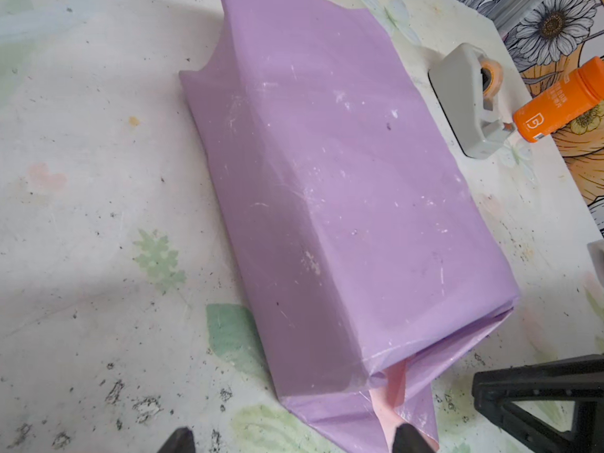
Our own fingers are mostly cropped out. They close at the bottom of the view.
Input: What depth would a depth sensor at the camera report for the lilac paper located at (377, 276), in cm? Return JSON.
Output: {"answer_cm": 16.0}
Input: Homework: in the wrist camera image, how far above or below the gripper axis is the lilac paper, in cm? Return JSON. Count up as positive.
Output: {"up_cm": 0.5}
